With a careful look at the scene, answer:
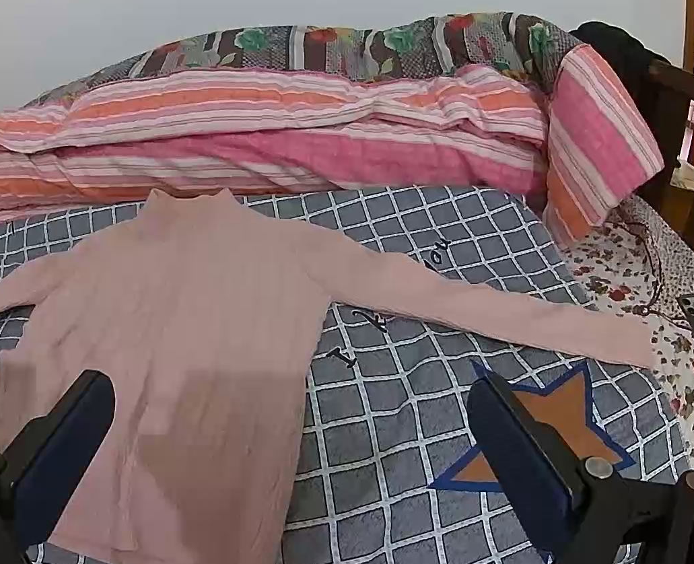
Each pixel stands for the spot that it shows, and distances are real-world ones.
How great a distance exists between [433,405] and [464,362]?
5.8 cm

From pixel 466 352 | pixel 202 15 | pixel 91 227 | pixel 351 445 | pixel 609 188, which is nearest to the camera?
pixel 351 445

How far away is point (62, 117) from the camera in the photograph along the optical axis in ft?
1.916

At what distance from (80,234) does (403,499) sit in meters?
0.579

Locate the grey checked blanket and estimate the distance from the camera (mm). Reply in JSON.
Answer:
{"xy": [419, 445], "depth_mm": 310}

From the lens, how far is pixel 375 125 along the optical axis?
605 mm

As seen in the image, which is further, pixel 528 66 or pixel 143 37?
pixel 143 37

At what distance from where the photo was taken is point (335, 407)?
0.337 m

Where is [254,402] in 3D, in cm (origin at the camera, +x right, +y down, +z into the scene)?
(-7.4, 10.1, 33.0)

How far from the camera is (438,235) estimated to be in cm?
55.0

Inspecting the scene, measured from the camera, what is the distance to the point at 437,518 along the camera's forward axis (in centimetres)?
27.1

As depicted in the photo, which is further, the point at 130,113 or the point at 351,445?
the point at 130,113

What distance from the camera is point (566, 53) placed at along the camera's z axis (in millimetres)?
502

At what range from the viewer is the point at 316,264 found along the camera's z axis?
19.74 inches

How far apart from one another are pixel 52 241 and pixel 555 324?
2.314 feet

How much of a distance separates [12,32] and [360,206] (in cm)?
101.1

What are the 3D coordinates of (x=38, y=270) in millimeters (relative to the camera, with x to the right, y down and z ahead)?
(-433, -10, 471)

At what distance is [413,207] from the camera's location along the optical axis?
1.910 feet
